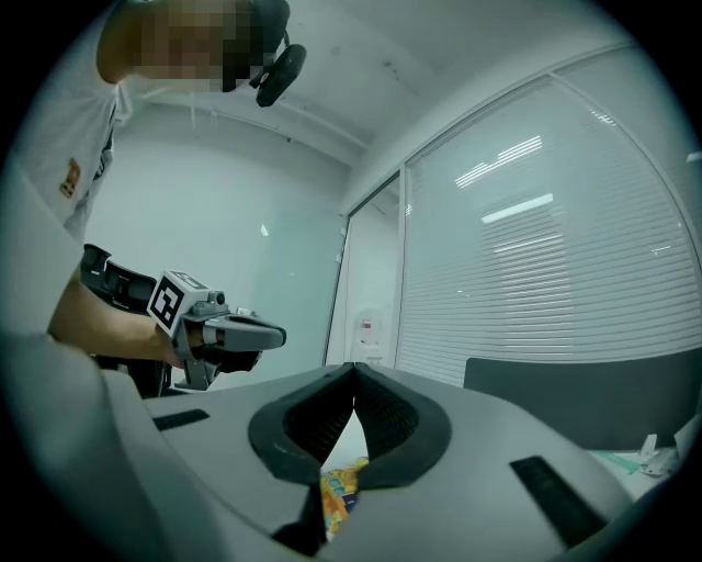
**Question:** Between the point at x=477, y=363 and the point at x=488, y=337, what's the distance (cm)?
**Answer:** 10.9 centimetres.

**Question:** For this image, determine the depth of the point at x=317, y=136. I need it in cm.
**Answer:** 190.8 centimetres.

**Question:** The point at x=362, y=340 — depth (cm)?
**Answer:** 205.0 centimetres.

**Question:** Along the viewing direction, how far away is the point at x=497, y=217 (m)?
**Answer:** 0.542 metres.

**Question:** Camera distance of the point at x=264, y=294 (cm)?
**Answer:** 148.2 centimetres.

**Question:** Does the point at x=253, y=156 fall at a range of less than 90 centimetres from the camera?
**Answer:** No.

